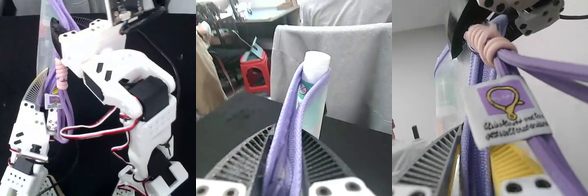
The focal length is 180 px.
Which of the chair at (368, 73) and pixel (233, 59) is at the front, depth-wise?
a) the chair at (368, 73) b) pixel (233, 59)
a
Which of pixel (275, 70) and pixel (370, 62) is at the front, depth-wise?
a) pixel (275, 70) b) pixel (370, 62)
b
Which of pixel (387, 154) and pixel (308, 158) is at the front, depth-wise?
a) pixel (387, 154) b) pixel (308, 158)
b
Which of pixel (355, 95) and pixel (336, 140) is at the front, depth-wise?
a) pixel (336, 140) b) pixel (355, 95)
a
